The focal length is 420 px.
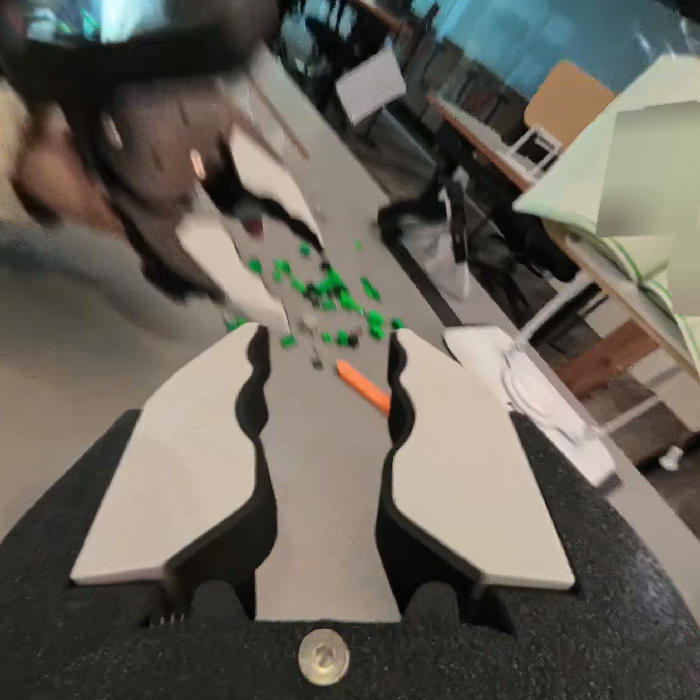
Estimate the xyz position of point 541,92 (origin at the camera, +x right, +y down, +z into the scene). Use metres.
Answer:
(0.778, -1.050, 1.826)

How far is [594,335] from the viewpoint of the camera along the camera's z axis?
3.579 meters

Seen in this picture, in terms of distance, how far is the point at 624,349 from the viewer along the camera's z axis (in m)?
2.291

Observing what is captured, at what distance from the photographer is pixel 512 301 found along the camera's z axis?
107.92 inches

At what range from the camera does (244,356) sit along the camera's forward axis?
10.9cm

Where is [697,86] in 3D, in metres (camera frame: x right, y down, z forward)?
(0.324, -0.246, 0.426)

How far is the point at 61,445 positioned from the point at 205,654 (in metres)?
0.217

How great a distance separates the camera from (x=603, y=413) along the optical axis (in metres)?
2.658

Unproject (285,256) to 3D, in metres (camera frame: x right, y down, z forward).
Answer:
(-0.071, -0.099, 0.457)

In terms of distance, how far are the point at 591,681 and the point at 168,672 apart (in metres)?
0.050

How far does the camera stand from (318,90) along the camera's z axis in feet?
11.336

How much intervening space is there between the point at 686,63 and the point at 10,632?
0.631m

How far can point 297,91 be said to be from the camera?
1.026 m

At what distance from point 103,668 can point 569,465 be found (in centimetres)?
7.9

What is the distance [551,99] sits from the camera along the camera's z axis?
70.98 inches

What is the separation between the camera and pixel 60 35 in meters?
0.151
